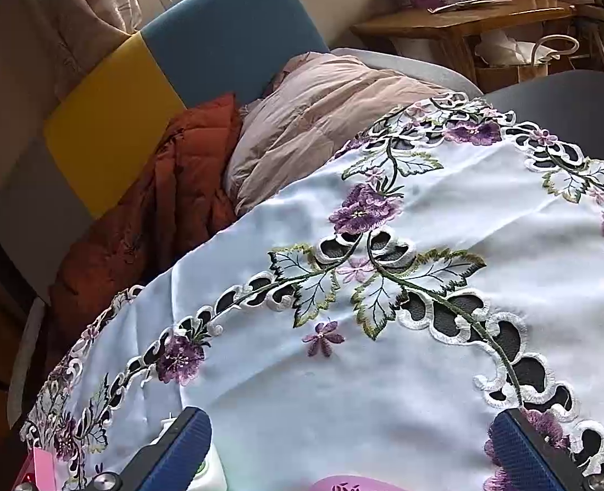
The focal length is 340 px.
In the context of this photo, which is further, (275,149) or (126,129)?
(126,129)

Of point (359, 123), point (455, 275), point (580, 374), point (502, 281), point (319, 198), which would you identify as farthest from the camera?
point (359, 123)

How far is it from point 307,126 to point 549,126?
0.321m

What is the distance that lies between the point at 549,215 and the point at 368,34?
896mm

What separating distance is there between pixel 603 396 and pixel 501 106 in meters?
0.323

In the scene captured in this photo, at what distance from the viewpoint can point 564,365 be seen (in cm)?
13.1

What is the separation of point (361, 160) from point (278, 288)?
16.4 centimetres

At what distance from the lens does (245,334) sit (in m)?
0.257

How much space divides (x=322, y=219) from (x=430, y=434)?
8.10 inches

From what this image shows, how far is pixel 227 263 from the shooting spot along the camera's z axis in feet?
1.092

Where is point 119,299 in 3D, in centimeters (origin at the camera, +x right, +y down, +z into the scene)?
(-25.9, 6.3, 42.3)

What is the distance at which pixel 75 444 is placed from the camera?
10.95 inches

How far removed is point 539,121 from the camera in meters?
0.273

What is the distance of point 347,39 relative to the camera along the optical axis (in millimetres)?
991

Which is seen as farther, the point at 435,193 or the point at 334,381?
the point at 435,193

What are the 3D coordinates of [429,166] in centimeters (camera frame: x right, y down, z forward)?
(11.4, -7.6, 29.1)

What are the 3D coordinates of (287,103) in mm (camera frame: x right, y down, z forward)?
(-30, -235, 522)

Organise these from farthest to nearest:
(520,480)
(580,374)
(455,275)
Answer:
(455,275)
(580,374)
(520,480)

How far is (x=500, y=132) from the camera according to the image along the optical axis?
0.930 feet

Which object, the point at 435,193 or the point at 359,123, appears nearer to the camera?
the point at 435,193

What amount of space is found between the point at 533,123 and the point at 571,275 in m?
0.194

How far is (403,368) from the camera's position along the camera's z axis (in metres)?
0.181

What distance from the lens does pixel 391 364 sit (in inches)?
7.31
